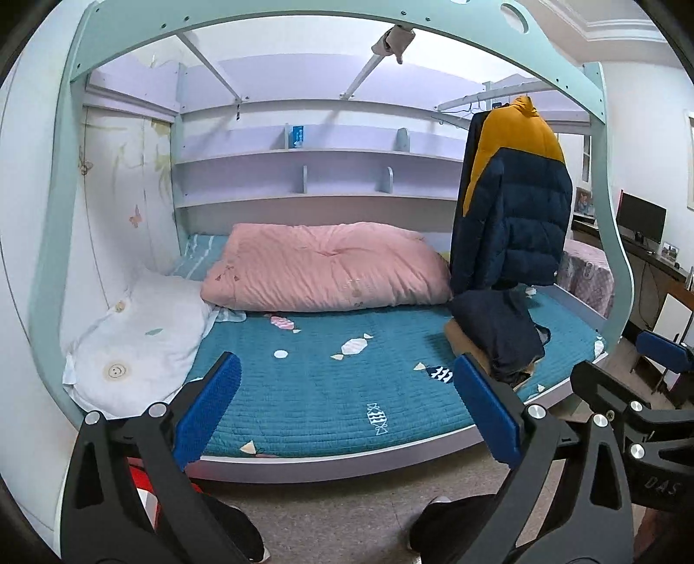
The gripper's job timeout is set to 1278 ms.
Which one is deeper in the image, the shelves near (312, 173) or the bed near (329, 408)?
The shelves.
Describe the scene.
A bed with a curved, pale green frame stands in a room, with lilac shelves along its back. Bedding lies on the mattress, and a puffer jacket hangs above some folded clothes. Black gripper arms with blue pads reach in from the bottom, and a desk with a monitor is off to the right.
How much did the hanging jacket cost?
Can't tell from the photo.
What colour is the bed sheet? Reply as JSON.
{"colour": "teal"}
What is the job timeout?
1278 ms
